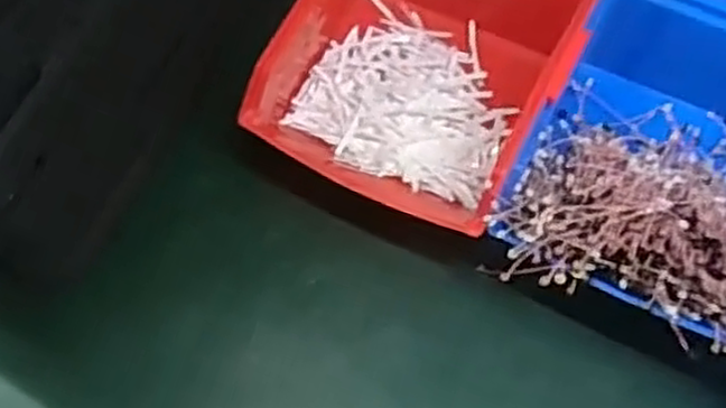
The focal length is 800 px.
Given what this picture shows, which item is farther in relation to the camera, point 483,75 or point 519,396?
point 483,75

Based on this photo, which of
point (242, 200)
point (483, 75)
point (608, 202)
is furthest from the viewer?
point (483, 75)

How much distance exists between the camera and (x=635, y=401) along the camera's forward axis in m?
0.368

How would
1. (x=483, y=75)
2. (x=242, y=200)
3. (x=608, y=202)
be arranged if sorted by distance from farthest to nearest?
(x=483, y=75)
(x=242, y=200)
(x=608, y=202)

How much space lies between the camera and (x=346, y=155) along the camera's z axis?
0.383m

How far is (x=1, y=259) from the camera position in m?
0.357

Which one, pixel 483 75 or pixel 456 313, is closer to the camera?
pixel 456 313

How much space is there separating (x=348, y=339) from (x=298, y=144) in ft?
0.302

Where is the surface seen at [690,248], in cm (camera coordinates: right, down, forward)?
(12.8, 1.7, 34.3)

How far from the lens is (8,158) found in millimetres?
232

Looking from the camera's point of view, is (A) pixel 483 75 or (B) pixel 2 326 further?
(A) pixel 483 75

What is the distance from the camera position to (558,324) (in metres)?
0.373

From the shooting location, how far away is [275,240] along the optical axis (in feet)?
1.217

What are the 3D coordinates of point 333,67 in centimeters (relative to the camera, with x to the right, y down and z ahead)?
(-1.5, -6.9, 40.9)

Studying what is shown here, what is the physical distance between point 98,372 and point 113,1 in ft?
0.580

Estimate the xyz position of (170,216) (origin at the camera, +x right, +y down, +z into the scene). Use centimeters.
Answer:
(-9.0, 0.6, 37.0)

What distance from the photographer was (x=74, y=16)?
0.234 metres

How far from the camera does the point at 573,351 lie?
0.370 m

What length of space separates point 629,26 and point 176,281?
0.817 feet

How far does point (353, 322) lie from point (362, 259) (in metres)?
0.028

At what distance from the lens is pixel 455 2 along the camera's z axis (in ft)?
1.392

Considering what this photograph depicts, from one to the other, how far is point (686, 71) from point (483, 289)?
15.2 centimetres

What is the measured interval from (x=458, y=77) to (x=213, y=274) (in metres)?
0.156
